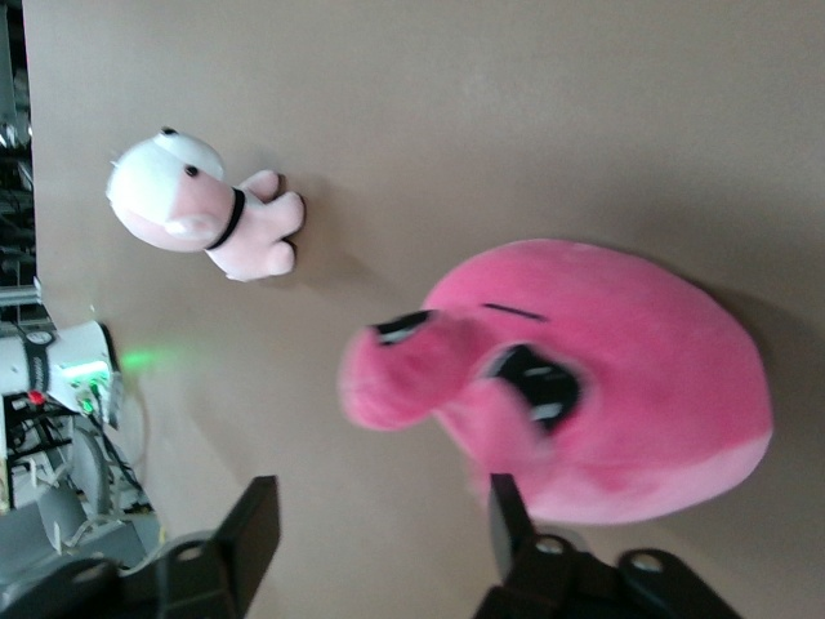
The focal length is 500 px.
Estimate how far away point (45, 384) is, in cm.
101.9
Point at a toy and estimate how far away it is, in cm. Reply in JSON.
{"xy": [606, 388], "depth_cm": 19.7}
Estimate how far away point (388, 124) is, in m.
0.45
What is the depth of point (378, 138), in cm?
45.8
